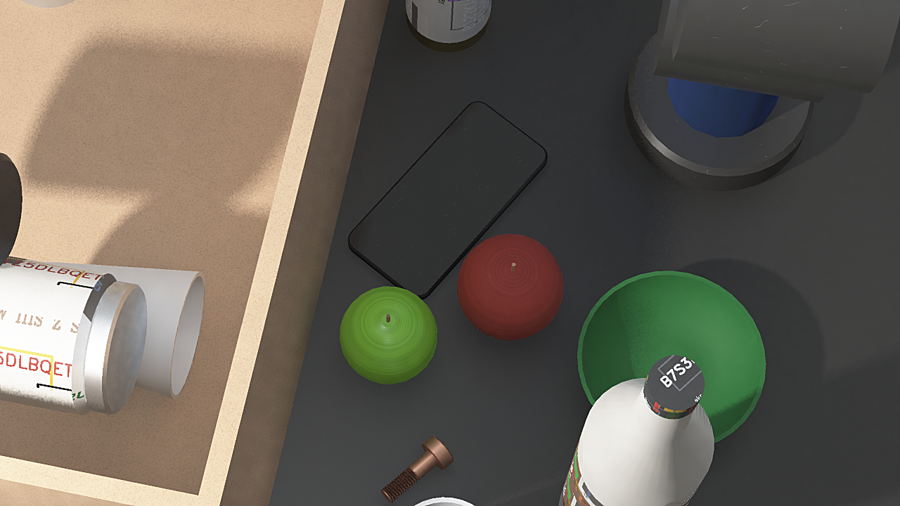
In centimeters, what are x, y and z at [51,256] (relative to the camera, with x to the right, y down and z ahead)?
(-27.9, 0.3, 129.8)

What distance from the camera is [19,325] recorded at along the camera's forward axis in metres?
1.113

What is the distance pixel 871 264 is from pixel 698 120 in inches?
6.38

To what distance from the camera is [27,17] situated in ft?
4.476

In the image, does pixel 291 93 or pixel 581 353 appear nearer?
pixel 581 353

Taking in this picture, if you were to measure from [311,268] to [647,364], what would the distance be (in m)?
0.243

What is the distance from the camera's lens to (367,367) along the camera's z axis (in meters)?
1.232

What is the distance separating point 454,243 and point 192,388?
0.208m

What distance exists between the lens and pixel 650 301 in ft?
4.210

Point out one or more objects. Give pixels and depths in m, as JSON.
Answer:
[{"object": "bowl", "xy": [676, 327], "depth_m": 1.288}, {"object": "bottle", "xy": [644, 441], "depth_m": 1.020}]

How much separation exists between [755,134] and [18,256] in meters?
0.526

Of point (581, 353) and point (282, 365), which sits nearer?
point (282, 365)

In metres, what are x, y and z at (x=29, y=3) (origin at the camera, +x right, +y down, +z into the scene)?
(-0.310, -0.184, 1.366)

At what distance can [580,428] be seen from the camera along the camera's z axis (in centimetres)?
126.5

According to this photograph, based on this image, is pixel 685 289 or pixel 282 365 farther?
pixel 685 289

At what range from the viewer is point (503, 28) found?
54.09 inches

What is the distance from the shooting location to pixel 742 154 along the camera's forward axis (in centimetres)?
130.3

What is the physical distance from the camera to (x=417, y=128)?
1343 millimetres
